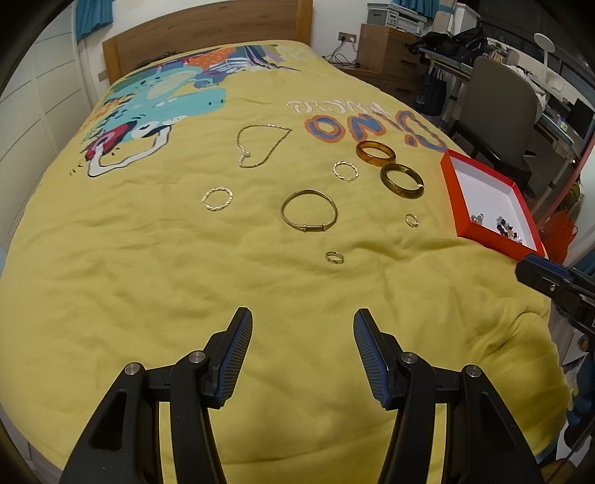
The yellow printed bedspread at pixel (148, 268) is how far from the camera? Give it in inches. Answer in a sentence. The z-distance from the camera to the yellow printed bedspread at pixel (148, 268) is 8.8 inches.
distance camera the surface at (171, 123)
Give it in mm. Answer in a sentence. In camera coordinates, the surface at (171, 123) has a depth of 421 millimetres.
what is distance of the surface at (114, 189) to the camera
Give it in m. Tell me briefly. The surface at (114, 189) sits 0.295 metres from the camera.
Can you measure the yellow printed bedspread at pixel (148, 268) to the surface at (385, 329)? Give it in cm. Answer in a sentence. Measured in 3D, the distance from the yellow printed bedspread at pixel (148, 268) to the surface at (385, 329) is 26.5 centimetres.
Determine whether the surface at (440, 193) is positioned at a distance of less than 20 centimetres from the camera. No.
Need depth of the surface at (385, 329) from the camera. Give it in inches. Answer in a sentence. From the viewpoint of this photo, the surface at (385, 329) is 7.8 inches away.
